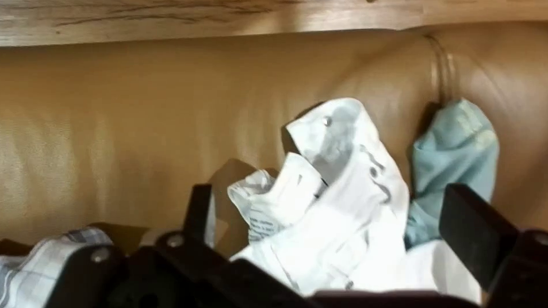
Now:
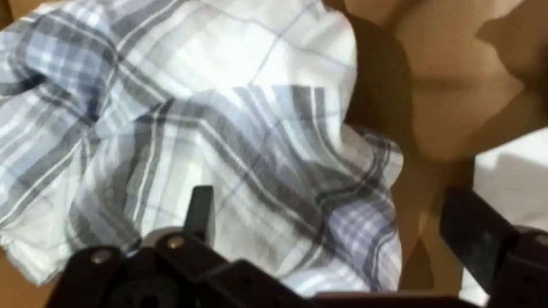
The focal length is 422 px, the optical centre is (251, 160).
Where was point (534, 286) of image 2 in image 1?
on the gripper
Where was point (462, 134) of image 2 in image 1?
hidden
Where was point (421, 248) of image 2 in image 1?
out of view
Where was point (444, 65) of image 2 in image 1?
[176, 219]
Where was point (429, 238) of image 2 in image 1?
out of view
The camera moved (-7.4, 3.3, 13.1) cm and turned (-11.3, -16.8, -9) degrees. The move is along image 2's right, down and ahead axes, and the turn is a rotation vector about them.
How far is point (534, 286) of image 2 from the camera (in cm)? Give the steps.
In image 1: it moves with the camera, so can't triangulate
Depth by eye ≈ 9.0 cm
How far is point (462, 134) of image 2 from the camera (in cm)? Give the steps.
In image 1: hidden, so can't triangulate
Depth by eye ≈ 26.8 cm
